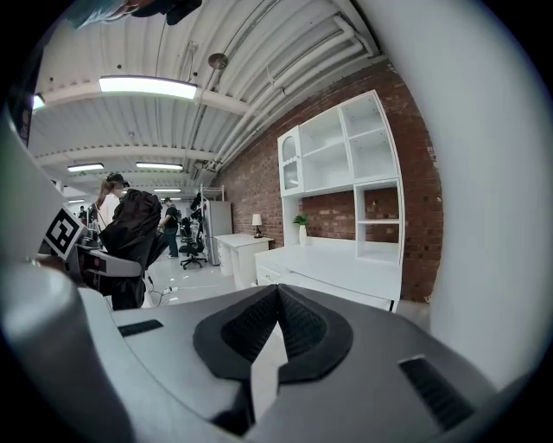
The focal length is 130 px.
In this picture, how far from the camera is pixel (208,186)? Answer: 4.90 meters.
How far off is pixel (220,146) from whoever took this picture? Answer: 3.01 meters.
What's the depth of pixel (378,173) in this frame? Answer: 0.84 meters.
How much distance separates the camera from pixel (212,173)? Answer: 3.86 meters.
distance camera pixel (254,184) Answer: 2.33 meters.
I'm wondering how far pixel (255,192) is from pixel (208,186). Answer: 3.63 meters.
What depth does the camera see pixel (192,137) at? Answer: 2.38 meters.
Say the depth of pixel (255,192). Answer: 2.32 meters.
